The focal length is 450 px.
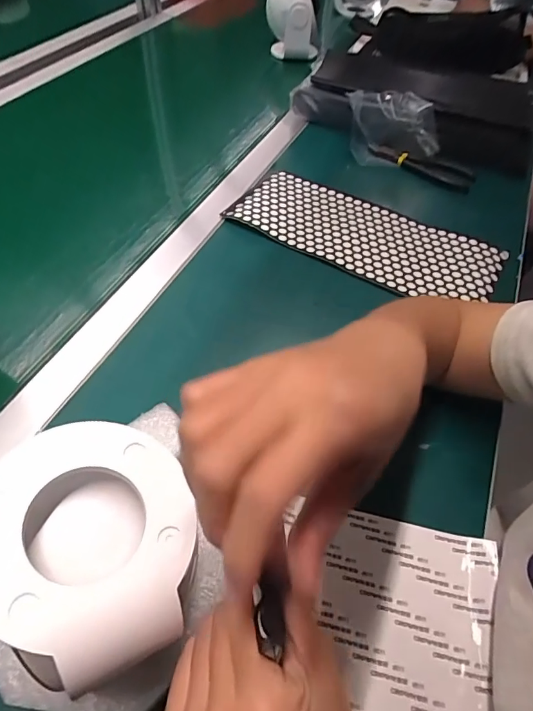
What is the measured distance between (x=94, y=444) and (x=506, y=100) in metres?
0.971

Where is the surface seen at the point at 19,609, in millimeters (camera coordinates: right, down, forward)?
(-92, 95, 166)

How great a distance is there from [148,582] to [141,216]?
1455mm

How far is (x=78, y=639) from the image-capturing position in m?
0.169

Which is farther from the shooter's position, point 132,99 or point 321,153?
point 132,99

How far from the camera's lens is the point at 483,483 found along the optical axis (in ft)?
1.168

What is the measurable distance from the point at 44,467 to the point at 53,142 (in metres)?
1.218

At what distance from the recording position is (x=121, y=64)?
41.61 inches

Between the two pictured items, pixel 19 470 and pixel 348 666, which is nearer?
pixel 19 470

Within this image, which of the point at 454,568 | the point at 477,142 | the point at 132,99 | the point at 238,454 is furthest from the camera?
the point at 132,99

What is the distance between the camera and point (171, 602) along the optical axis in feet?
0.613

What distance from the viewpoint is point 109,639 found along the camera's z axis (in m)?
0.174

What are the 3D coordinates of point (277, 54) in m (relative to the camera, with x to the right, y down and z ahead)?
(0.022, -0.635, 0.943)

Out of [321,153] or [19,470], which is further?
[321,153]

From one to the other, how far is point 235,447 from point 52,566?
11.3 centimetres

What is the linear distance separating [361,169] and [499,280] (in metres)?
0.269

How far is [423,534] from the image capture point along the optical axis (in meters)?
0.331

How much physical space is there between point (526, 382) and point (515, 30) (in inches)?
35.21

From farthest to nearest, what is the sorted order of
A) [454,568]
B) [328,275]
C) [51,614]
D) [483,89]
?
[483,89] → [328,275] → [454,568] → [51,614]

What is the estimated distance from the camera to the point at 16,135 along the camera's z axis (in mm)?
1078

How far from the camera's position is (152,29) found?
101.3 cm

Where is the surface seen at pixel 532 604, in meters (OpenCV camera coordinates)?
(0.155, 0.146, 0.261)

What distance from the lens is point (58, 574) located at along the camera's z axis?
191 mm
